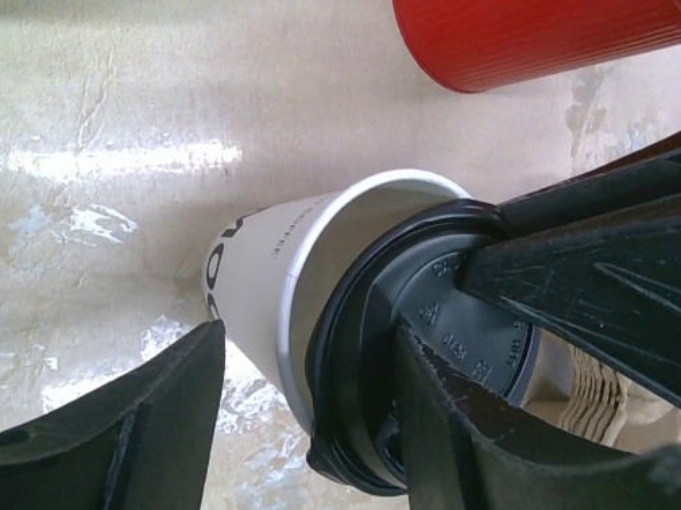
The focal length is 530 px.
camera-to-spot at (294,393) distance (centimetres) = 14
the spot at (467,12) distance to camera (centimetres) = 25
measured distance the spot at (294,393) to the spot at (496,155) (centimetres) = 24
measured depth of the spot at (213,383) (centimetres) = 14
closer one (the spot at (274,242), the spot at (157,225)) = spot at (274,242)
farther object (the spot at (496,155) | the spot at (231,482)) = spot at (496,155)
